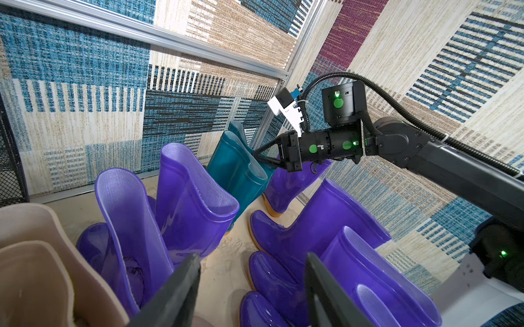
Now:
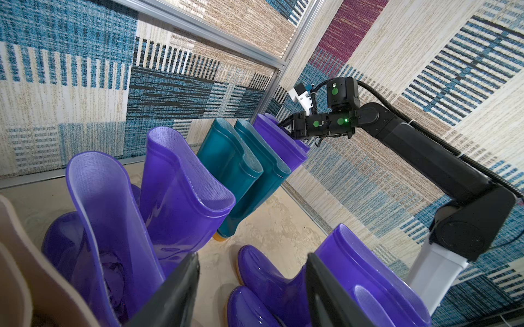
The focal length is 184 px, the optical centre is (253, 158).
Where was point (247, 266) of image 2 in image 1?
[258, 271]
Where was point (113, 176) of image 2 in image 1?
[132, 189]
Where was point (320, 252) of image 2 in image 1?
[326, 254]
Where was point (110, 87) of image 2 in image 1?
[128, 110]
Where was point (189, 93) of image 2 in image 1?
[198, 109]
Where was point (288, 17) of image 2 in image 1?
[288, 31]
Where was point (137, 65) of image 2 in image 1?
[151, 89]
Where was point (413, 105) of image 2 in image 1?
[418, 104]
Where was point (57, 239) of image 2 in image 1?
[86, 247]
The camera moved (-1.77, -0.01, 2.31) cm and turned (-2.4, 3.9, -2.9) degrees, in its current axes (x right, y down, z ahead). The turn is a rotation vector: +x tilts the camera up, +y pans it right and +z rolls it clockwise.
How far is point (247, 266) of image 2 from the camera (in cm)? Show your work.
Match in image 1: (258, 271)
Lens distortion: small, but non-square pixels can throw off triangulation
Depth ≈ 44.7 cm
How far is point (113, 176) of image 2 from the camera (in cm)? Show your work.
Match in image 1: (132, 189)
Lens distortion: small
Corrected for the turn = (132, 189) rotated by (2.4, -3.9, 2.9) degrees = (113, 176)
Disparity in x = 113 - 113 = 0 px, too small to triangulate
Depth ≈ 20.1 cm
